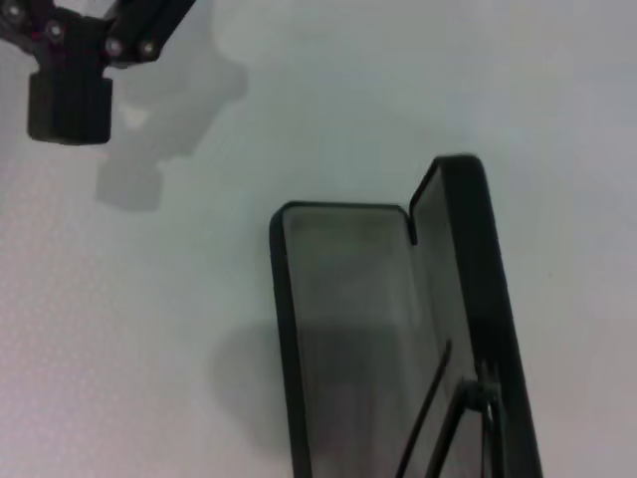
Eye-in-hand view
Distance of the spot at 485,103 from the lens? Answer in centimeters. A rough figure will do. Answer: 35 cm
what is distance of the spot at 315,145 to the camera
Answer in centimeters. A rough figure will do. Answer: 30 cm
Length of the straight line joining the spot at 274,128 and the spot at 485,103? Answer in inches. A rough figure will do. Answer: 5 in
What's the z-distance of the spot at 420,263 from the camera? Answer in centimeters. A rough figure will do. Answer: 27 cm
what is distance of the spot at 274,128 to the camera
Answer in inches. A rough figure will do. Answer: 11 in
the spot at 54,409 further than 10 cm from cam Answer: yes
